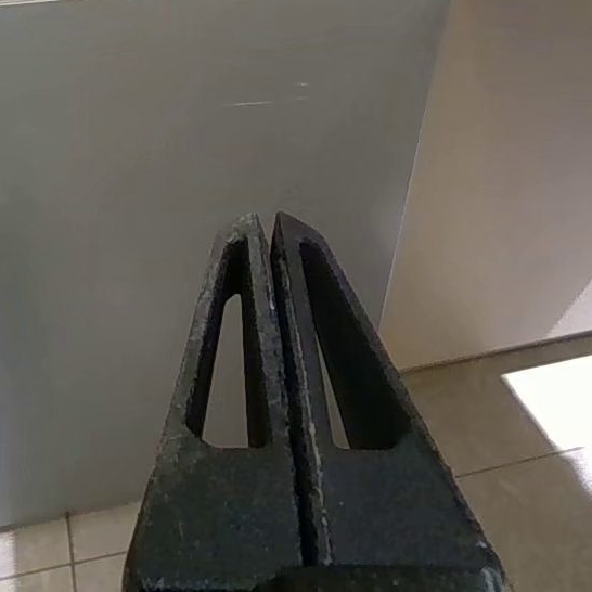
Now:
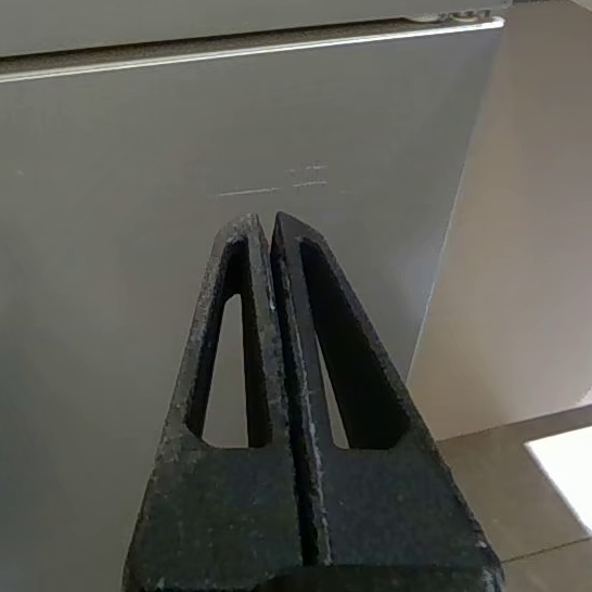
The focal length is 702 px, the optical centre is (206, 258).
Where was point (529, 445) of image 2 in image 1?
[505, 376]
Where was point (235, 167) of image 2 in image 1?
[237, 82]
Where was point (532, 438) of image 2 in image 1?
[508, 371]
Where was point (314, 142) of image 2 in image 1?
[302, 62]
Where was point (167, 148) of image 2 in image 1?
[181, 63]
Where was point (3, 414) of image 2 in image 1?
[40, 302]
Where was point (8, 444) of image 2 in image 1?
[43, 331]
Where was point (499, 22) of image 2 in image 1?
out of view
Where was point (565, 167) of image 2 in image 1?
[522, 103]
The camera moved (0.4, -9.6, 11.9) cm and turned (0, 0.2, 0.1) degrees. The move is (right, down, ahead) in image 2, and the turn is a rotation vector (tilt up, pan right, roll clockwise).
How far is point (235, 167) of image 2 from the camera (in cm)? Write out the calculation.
Same point in image 1: (237, 82)
Lens distortion: small
Corrected for the turn = (237, 82) rotated by (0, -0.2, -0.1) degrees = (234, 82)
Disparity in y = 82 - 167 = -85 px
Pixels from centre = 82 - 258 = -176 px
Depth = (focal length * move down - pixels from centre * move ahead) / disparity = (702 * (-9.6) - (-176) * 11.9) / (-85) = (-6739.2 - (-2094.4)) / (-85) = -4644.8 / (-85) = 54.6 cm
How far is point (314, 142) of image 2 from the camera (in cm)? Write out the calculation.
Same point in image 1: (302, 62)
Lens distortion: small
Corrected for the turn = (302, 62) rotated by (0, -0.2, -0.1) degrees = (299, 62)
Disparity in y = 62 - 142 = -80 px
Pixels from centre = 62 - 258 = -196 px
Depth = (focal length * move down - pixels from centre * move ahead) / disparity = (702 * (-9.6) - (-196) * 11.9) / (-80) = (-6739.2 - (-2332.4)) / (-80) = -4406.8 / (-80) = 55.1 cm
